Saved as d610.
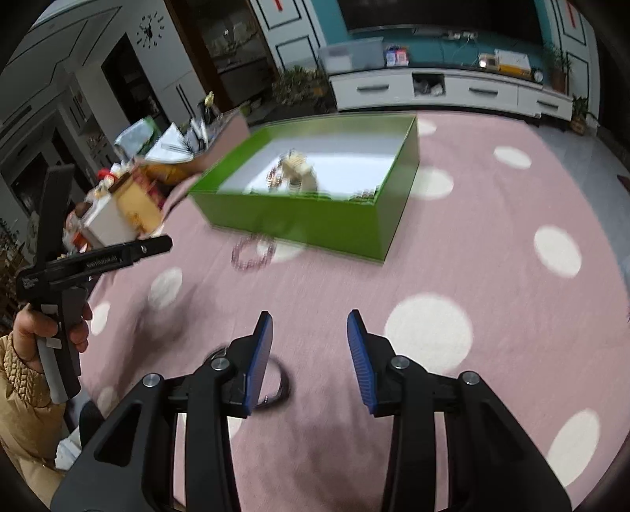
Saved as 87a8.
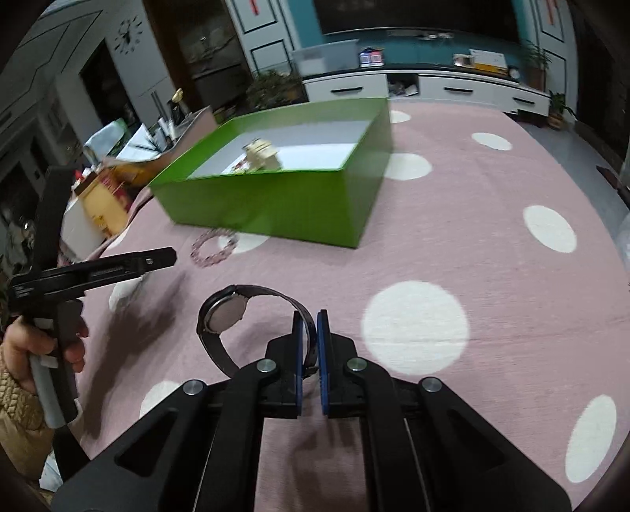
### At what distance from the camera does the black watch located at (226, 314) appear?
Its depth is about 13.2 centimetres.

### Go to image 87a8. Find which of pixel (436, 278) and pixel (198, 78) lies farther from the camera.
That's pixel (198, 78).

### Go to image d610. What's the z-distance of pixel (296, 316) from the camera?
About 21.7 centimetres from the camera.

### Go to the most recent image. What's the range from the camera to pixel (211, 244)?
I'd say 25.6 centimetres.

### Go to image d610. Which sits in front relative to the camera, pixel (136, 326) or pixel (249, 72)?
That would be pixel (136, 326).

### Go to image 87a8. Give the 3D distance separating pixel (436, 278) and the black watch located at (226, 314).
I'd say 14.6 centimetres.

